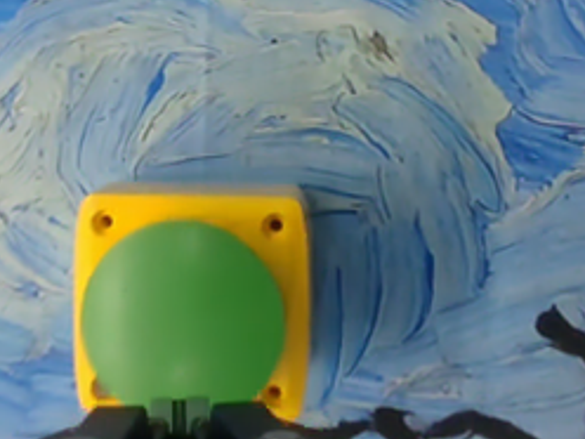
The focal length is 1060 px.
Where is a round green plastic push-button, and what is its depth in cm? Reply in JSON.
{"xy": [182, 310], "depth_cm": 29.9}
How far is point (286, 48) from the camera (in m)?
0.380
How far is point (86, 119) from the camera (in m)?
0.389
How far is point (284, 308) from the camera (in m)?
0.316
